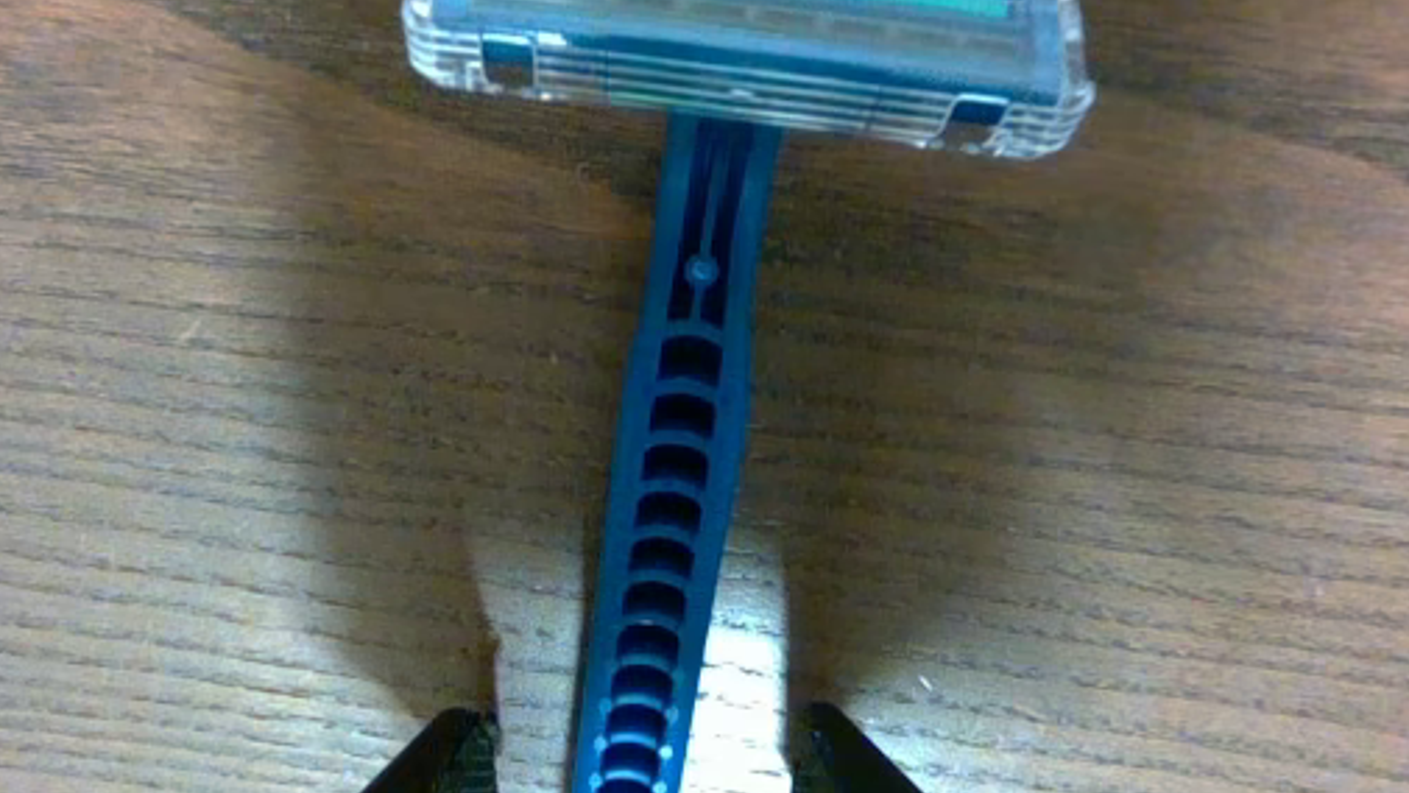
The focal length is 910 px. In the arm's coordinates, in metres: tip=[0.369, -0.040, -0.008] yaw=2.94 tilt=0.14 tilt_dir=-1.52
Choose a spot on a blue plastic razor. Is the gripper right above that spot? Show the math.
Blue plastic razor: at (682, 378)
Spot straight below the gripper: (610, 752)
Error right in the picture ≈ 0.006 m
Error up in the picture ≈ 0.042 m
Picture right, in the arm's axes = (cos(yaw), sin(yaw)) = (cos(2.94), sin(2.94)) = (-0.980, 0.200)
Picture up, in the arm's axes = (-sin(yaw), cos(yaw)) = (-0.200, -0.980)
Move = error right × picture right + error up × picture up = 0.006 × (-0.980, 0.200) + 0.042 × (-0.200, -0.980) = (-0.014, -0.040) m
Goal = tip + move = (0.369, -0.040) + (-0.014, -0.040) = (0.355, -0.080) m
Distance to move = √((-0.014)² + (-0.040)²) = 0.042 m
Lined up (within 0.02 m)? 0.042 ≥ 0.02, so no
